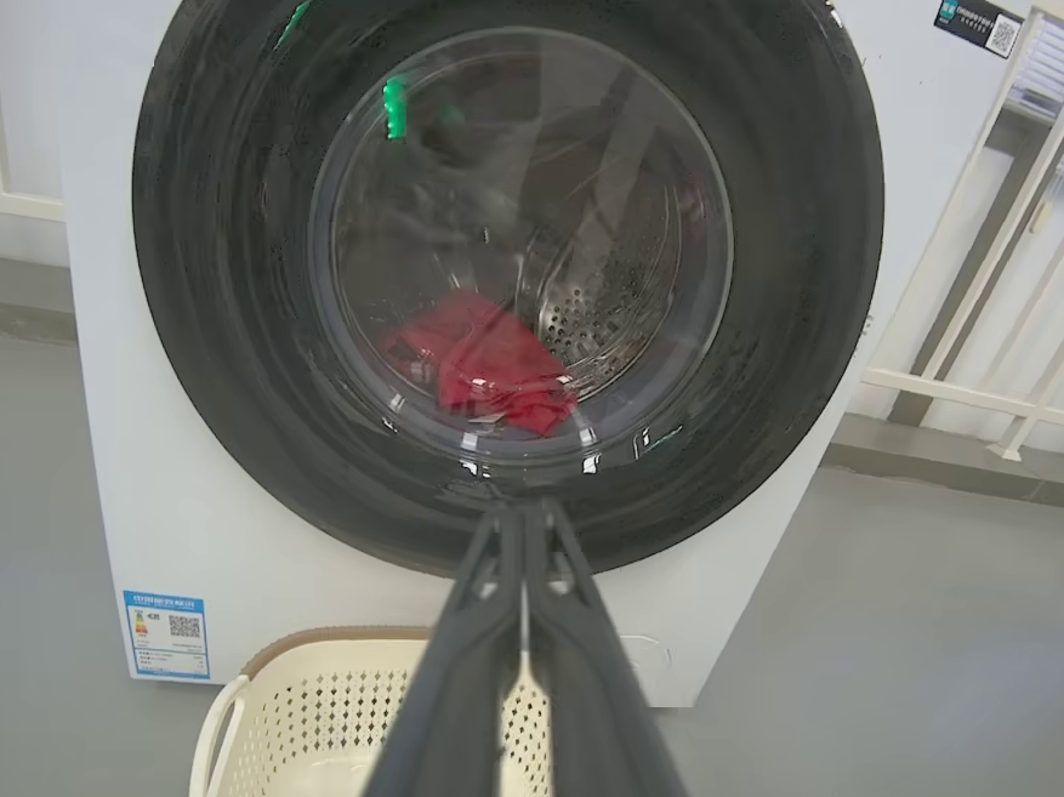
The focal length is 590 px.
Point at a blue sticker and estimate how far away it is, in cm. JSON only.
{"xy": [168, 621], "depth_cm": 46.8}
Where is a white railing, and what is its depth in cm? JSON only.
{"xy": [1030, 405], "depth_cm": 119.4}
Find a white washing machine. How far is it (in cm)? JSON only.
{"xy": [642, 205], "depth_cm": 41.2}
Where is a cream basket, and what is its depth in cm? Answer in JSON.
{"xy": [313, 696], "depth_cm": 48.2}
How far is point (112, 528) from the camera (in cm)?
42.2
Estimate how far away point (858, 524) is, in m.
1.12
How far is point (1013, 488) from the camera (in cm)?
127.4
